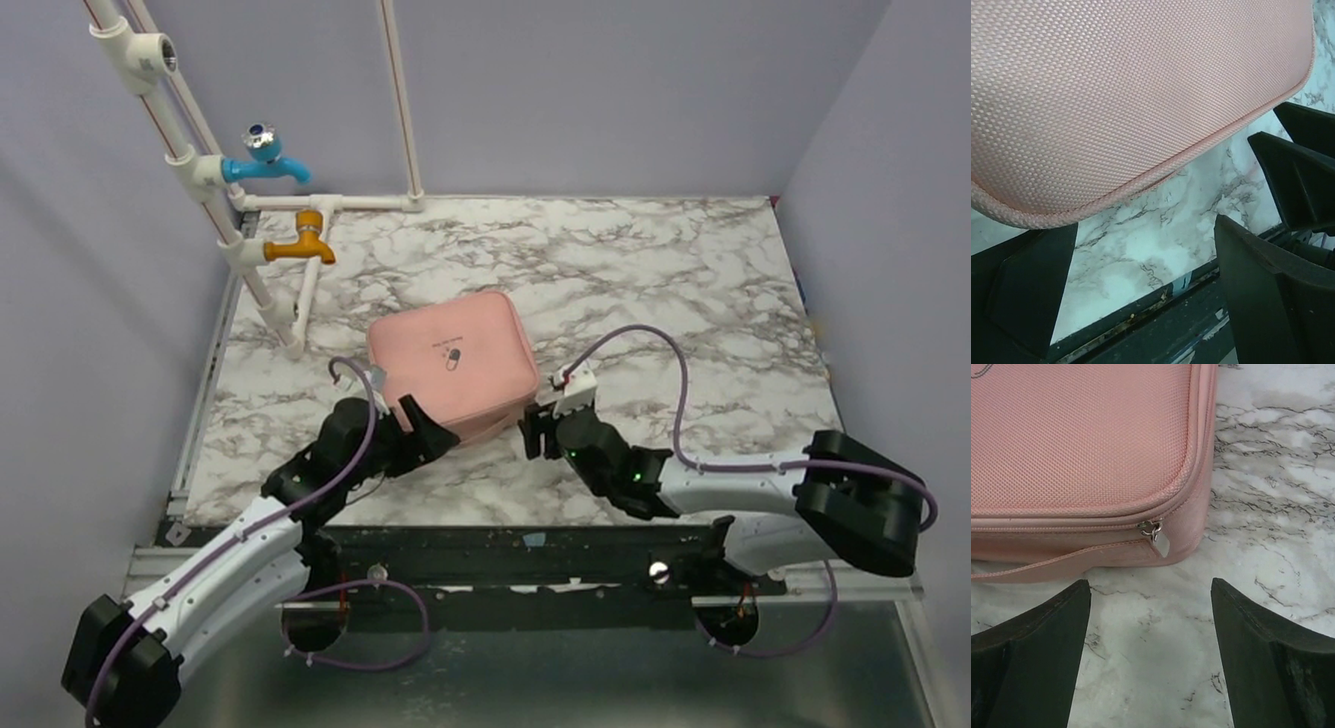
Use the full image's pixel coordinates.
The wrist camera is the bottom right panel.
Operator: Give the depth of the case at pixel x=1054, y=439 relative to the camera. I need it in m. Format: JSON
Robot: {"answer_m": 0.148}
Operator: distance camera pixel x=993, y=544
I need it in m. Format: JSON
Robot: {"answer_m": 0.171}
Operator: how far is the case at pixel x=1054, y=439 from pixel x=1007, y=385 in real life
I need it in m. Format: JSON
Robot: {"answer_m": 0.053}
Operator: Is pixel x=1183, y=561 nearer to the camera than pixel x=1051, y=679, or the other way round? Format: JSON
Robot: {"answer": "pixel x=1051, y=679"}
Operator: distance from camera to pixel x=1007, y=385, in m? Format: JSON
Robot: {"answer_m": 0.167}
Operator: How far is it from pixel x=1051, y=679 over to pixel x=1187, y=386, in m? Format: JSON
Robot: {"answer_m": 0.140}
